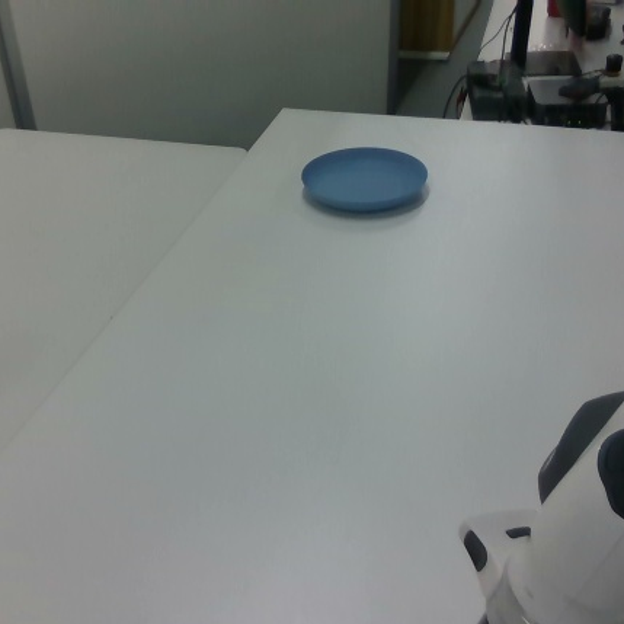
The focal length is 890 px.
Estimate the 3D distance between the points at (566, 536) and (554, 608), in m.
0.062
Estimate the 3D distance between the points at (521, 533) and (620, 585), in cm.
12.7
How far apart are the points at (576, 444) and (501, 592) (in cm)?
11.6
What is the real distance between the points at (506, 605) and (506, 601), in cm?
0.3
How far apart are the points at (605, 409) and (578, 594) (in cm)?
13.6
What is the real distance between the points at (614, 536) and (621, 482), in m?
0.032
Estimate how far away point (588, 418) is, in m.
0.616
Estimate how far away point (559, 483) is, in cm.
56.7
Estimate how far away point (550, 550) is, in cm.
55.9
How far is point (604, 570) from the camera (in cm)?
53.2
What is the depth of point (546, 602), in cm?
57.8
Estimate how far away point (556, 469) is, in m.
0.608
